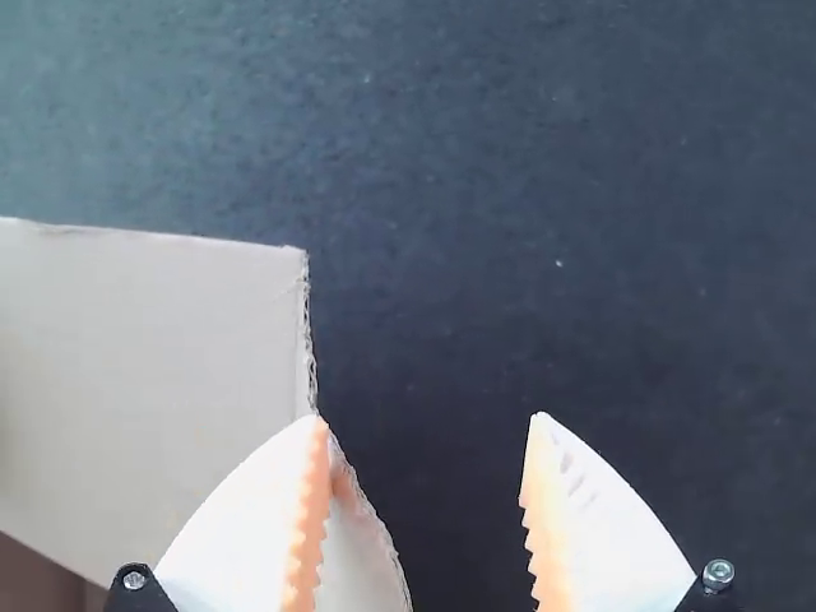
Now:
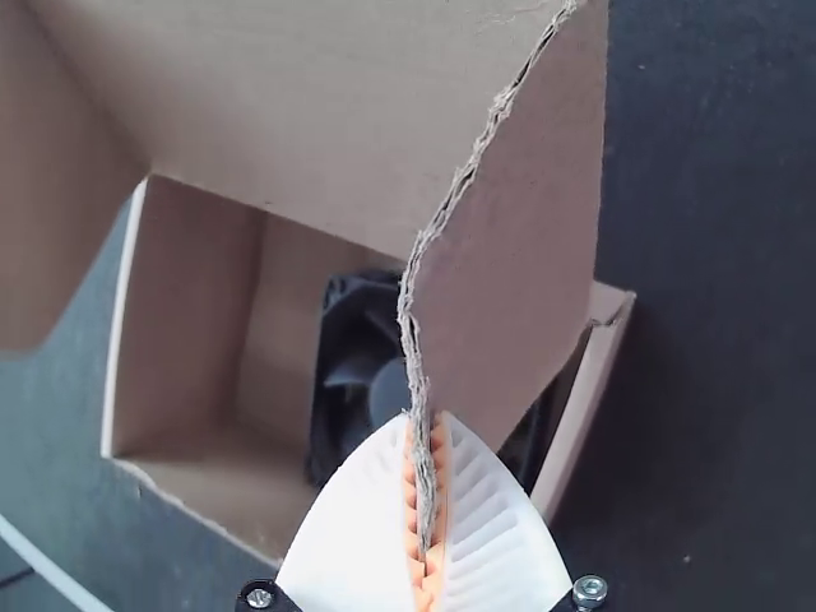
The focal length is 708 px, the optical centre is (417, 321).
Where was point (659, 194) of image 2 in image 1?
[426, 516]
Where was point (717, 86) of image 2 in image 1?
[486, 401]
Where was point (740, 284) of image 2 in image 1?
[512, 592]
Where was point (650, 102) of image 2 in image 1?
[416, 426]
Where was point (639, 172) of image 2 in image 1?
[405, 497]
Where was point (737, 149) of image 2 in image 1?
[506, 466]
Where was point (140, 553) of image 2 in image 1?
out of view
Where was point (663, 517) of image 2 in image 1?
out of view
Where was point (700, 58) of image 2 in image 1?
[469, 373]
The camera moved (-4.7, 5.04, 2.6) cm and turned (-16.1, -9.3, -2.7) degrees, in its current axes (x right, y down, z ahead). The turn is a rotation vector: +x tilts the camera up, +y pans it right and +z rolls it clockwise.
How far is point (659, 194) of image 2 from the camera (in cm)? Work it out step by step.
Same point in image 1: (426, 516)
Lens distortion: too large to triangulate
Estimated depth ≈ 25.5 cm
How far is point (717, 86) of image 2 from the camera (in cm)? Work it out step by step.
Same point in image 1: (486, 401)
Lens distortion: too large to triangulate
Estimated depth ≈ 24.0 cm
